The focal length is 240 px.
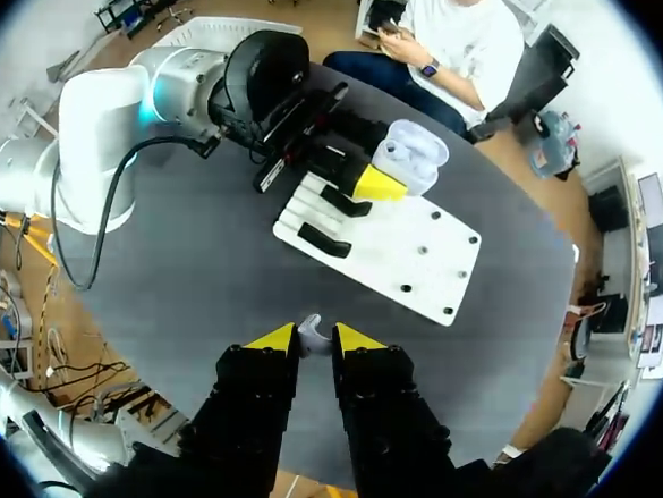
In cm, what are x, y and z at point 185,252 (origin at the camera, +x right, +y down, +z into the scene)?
(-21.3, 0.7, 30.5)

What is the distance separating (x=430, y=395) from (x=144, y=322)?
463 millimetres

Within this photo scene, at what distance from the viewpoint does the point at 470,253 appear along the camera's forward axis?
342mm

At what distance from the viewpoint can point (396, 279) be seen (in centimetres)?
32.3

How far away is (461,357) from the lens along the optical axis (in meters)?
0.319

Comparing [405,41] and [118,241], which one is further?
[405,41]

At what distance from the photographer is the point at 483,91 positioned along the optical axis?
490mm

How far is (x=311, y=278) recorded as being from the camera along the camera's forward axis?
31.8 centimetres

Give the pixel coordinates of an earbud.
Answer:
[308,330]

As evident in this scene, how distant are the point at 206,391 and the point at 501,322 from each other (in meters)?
0.497

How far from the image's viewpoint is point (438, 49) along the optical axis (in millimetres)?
511

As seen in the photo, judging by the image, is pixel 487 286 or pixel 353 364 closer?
pixel 353 364

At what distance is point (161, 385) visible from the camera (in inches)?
10.48

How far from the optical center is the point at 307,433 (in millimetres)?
279

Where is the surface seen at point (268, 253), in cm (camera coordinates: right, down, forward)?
(-8.6, 0.6, 31.8)

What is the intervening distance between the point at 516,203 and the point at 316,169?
0.443 metres

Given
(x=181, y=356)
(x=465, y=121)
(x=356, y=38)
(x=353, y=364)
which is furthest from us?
(x=356, y=38)

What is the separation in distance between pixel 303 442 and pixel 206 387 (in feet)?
0.549
